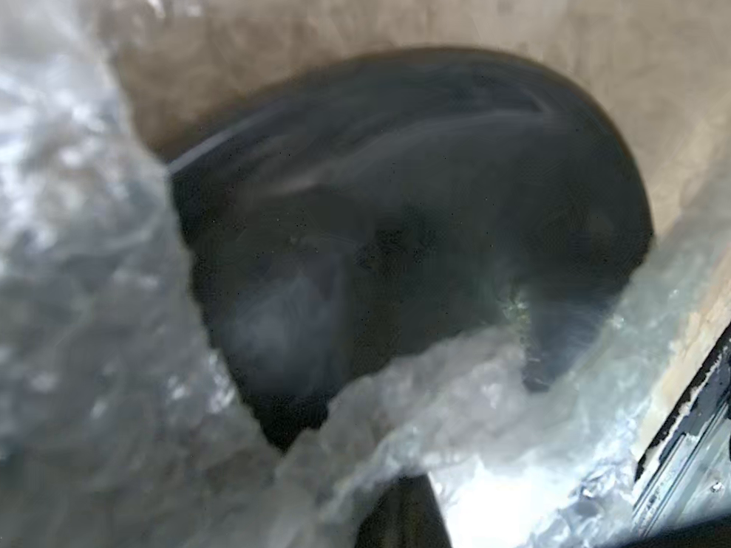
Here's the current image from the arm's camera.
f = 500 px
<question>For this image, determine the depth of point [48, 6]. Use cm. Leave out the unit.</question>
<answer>5.1</answer>
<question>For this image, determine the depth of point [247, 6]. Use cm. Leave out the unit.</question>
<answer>6.2</answer>
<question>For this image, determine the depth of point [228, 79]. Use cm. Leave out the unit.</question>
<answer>6.4</answer>
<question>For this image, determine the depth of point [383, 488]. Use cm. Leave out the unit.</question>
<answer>9.1</answer>
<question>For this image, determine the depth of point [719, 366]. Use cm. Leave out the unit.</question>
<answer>23.7</answer>
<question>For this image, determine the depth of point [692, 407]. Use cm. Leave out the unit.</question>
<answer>22.9</answer>
